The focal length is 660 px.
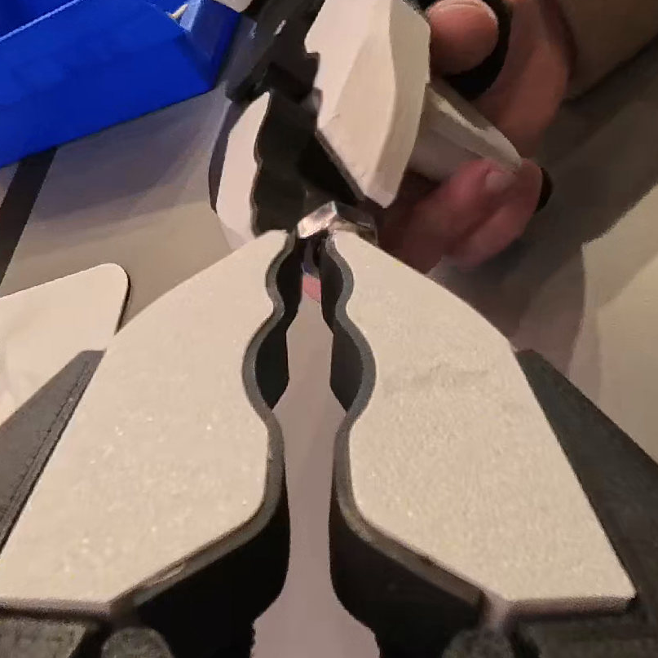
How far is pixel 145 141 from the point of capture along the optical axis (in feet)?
1.58

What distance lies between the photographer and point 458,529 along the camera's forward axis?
0.07 m

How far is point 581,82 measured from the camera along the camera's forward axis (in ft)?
0.94

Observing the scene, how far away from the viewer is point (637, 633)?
0.06 metres

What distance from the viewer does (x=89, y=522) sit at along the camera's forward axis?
7.1 centimetres
